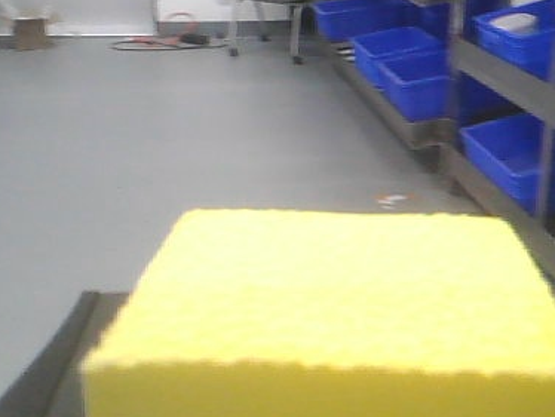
Input: how far behind the yellow foam block seen at (343,358), depth-wise, is point (2,309)? (Unit: inches) Answer in JSON.
Output: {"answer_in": 74.6}
Input: how far behind point (546,331), depth-wise, is point (349,205)? (Unit: inches) Answer in JSON.
Output: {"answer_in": 98.6}
Input: how far behind point (149,364), depth-wise, is point (39,171)? (Unit: inches) Answer in JSON.
Output: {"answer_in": 111.2}
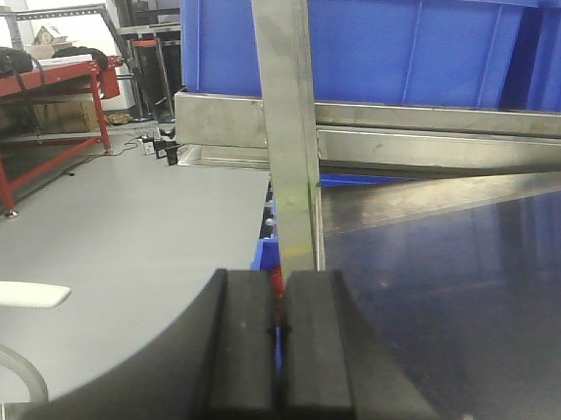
Input: how far behind point (232,259), depth-wise, is point (20,242)? (Unit: inches) Answer in JSON.
Output: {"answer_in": 16.9}
Input: how far behind point (471,71), depth-wise, is point (190,250)? (Unit: inches) Answer in JSON.
Output: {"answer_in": 64.4}
Input: how far behind point (556,276), depth-wise, is point (536,145)? (Unit: inches) Answer in JSON.
Output: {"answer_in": 9.0}
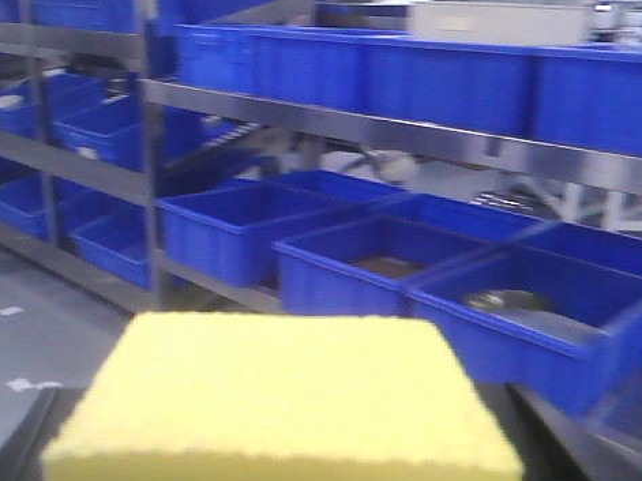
Input: how far behind the yellow foam block seen at (282,448), depth-wise, is point (540,425)? (Unit: inches) Answer in JSON.
Output: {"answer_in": 1.2}
Input: how far behind point (638,364), depth-wise, is point (225,154)? (Unit: inches) Answer in JSON.
Output: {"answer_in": 27.7}
